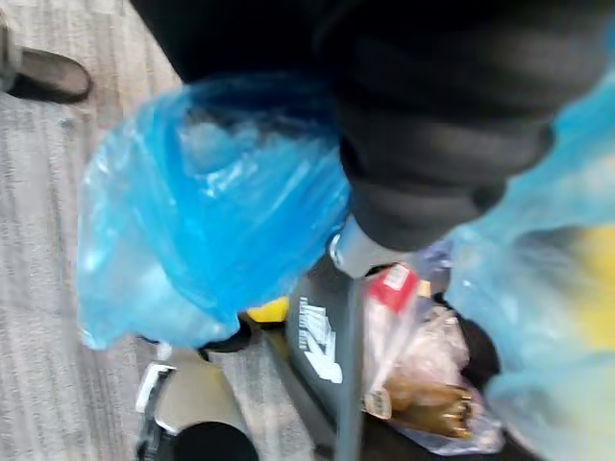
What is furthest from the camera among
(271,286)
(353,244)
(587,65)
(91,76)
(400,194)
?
(91,76)

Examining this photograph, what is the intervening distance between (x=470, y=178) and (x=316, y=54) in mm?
43

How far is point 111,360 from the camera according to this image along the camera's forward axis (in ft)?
1.754

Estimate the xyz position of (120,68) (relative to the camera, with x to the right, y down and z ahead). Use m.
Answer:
(-0.333, -0.293, 0.500)

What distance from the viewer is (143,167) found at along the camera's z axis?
0.360 feet

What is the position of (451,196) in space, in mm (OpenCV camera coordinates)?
(31, -10, 66)

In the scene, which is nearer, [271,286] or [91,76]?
[271,286]

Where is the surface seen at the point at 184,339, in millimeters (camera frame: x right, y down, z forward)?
(-70, 54, 157)

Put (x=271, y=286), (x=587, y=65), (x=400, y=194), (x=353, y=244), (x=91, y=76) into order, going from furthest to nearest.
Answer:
(x=91, y=76), (x=271, y=286), (x=353, y=244), (x=400, y=194), (x=587, y=65)

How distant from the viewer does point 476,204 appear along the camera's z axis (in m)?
0.067

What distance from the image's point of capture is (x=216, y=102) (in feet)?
0.298

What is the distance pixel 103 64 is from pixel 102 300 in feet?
1.779

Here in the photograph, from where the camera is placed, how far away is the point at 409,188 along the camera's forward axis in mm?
66

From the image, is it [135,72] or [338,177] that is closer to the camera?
[338,177]

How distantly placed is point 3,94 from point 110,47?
176 mm

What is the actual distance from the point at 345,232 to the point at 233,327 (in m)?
0.097

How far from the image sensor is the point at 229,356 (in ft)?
1.947

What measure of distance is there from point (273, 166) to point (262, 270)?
2.02 inches

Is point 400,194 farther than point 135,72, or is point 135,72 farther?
point 135,72

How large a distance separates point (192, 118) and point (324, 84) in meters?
0.045

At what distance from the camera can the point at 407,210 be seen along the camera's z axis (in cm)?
6.9

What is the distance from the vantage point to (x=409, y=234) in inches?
3.11

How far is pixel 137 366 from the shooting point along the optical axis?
1.801 ft
